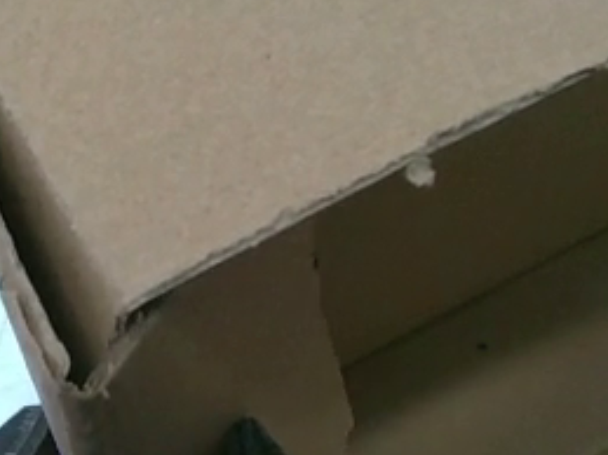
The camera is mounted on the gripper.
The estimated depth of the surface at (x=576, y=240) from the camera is 0.280 meters.
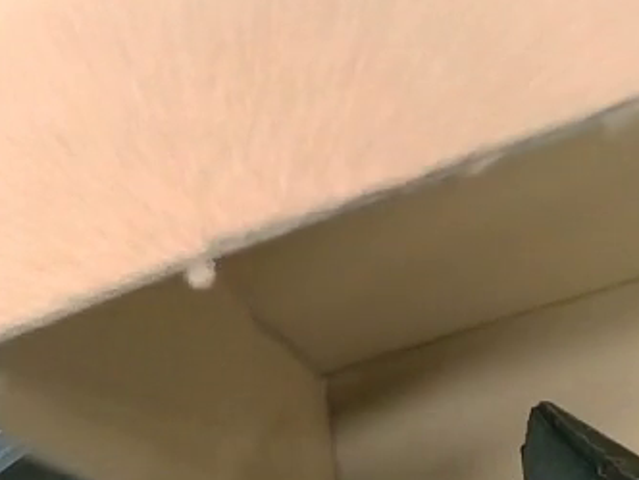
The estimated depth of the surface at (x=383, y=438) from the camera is 0.235 meters.
